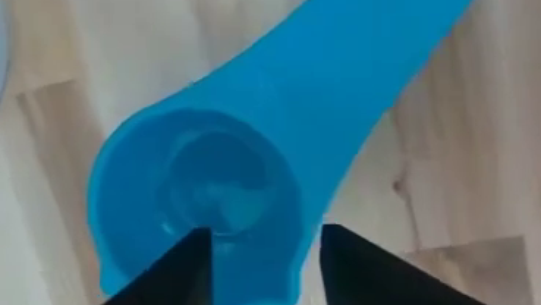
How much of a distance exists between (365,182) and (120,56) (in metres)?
0.094

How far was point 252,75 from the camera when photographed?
12.5 cm

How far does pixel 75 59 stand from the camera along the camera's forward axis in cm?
16.3

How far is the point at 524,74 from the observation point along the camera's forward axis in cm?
15.1

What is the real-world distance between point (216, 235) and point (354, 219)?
0.047 meters

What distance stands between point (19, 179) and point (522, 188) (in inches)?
6.96

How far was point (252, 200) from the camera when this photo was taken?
147 millimetres

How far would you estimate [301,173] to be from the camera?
0.422ft

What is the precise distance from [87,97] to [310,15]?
8.8 centimetres

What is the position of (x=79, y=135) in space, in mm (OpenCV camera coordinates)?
(-70, -6, 168)

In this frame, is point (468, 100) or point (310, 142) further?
point (468, 100)

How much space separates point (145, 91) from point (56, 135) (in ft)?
0.129

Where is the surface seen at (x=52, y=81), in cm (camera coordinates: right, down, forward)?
(-7.9, -2.6, 16.5)

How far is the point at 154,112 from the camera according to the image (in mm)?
129

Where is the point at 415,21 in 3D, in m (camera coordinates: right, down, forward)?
(0.036, -0.033, 0.126)

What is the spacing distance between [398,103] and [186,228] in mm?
79

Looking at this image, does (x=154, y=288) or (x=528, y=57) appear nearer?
(x=154, y=288)

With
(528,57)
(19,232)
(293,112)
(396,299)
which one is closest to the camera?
(396,299)

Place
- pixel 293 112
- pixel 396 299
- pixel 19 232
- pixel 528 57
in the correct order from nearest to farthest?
pixel 396 299, pixel 293 112, pixel 528 57, pixel 19 232

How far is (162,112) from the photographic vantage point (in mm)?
129

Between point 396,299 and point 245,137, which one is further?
point 245,137

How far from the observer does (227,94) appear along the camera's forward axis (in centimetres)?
12.6

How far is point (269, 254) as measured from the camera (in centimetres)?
14.2
